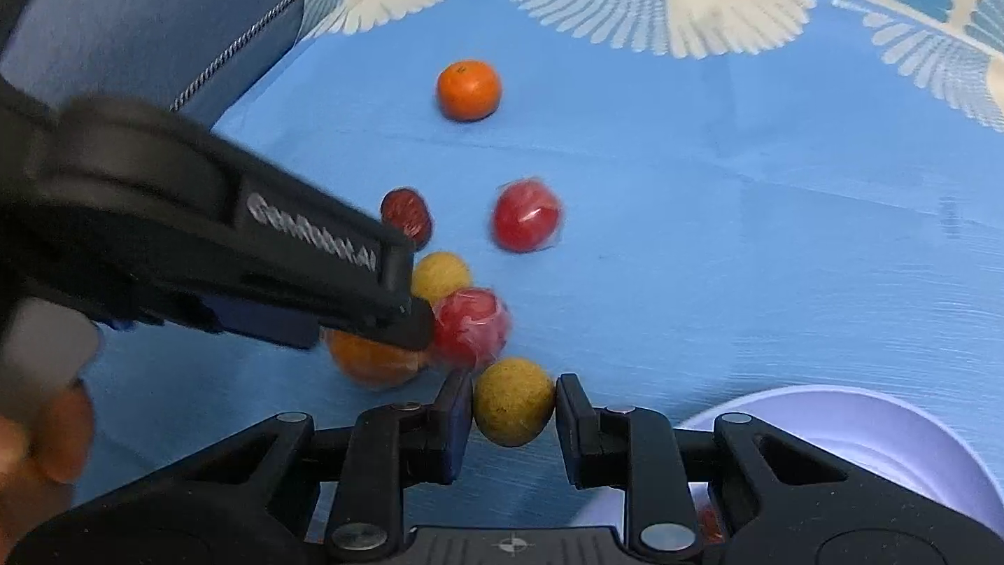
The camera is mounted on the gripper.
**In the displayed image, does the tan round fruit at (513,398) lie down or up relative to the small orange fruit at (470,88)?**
down

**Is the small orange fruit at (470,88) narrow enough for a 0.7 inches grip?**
no

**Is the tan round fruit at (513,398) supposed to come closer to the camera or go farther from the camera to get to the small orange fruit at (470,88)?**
farther

